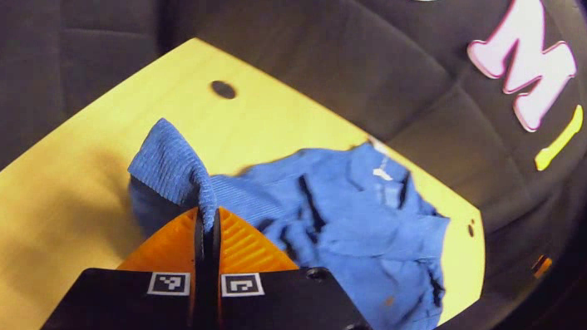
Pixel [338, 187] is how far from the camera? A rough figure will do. 440 mm.
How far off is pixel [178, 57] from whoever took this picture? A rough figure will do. 456 mm.
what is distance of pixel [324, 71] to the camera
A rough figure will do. 547 mm.
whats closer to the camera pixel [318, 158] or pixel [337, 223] Pixel [337, 223].
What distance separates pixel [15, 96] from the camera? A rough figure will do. 334 mm.
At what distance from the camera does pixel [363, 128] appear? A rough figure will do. 659 mm.
